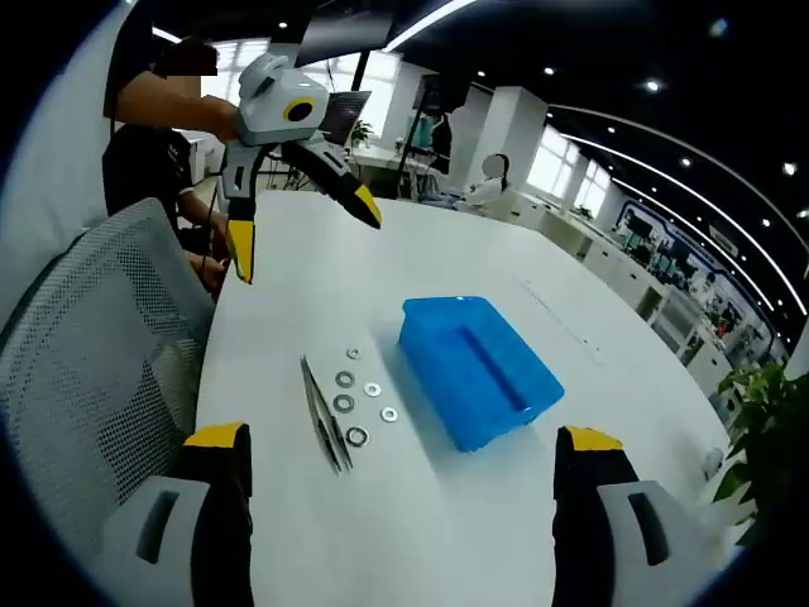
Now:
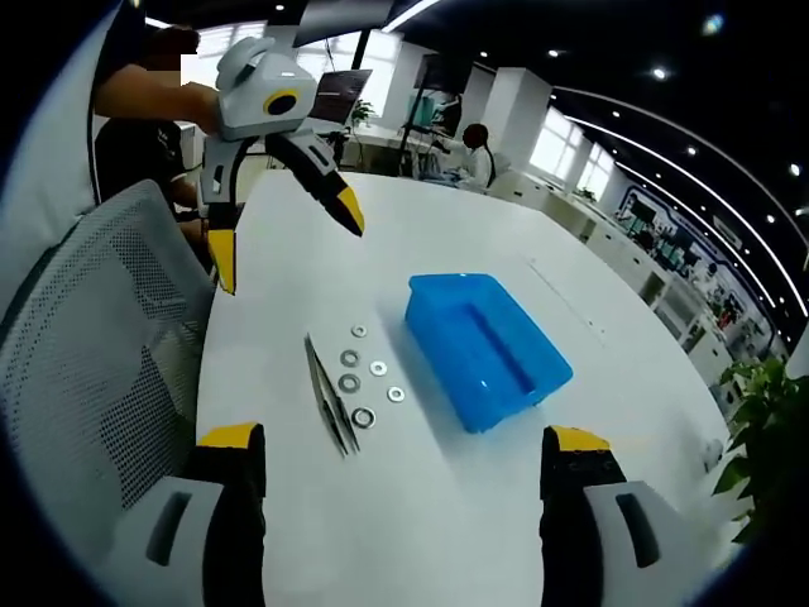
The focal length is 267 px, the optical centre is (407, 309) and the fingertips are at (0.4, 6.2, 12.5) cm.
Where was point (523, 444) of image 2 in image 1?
[516, 461]
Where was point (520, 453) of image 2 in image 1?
[512, 470]
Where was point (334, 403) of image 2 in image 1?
[328, 422]
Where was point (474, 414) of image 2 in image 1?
[466, 433]
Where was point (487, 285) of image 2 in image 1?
[480, 307]
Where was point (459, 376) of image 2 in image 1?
[451, 396]
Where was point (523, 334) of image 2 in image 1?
[516, 355]
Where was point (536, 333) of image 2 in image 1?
[529, 353]
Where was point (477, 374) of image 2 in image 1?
[469, 395]
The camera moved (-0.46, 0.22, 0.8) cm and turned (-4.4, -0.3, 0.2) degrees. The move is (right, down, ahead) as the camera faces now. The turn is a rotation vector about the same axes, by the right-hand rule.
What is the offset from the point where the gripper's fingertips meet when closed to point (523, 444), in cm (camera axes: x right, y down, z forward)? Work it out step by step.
Match in image 1: (516, 461)
Lens distortion: too large to triangulate
Depth by eye ≈ 21.7 cm
Right of the camera ≈ 11.3 cm
Down from the camera ≈ 13.1 cm
From the fingertips = (right, down, depth) - fingertips = (11.3, 13.1, 21.7) - (0.4, 6.2, 12.5) = (10.9, 6.9, 9.2) cm
Would the fingertips close on that exact spot? no
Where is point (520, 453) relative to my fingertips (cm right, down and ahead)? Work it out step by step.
Match in image 1: (512, 470)
Lens distortion: noticeable, but triangulation still works here
Without the rotation = (512, 470) rotated by (4.4, 0.3, -0.2) degrees = (510, 443)
Disparity in x = 510 - 520 = -10 px
Pixels from centre = 510 - 407 = 103 px
Depth = (focal length * move right - pixels from centre * move ahead) / disparity = (267 * (-0.46) - 103 * 0.8) / (-10) = (-122.82 - 82.4) / (-10) = -205.22 / (-10) = 20.5 cm
Right of the camera ≈ 10.4 cm
Down from the camera ≈ 13.3 cm
From the fingertips = (right, down, depth) - fingertips = (10.4, 13.3, 20.5) - (0.4, 6.2, 12.5) = (10.0, 7.1, 8.0) cm
Would the fingertips close on that exact spot? no
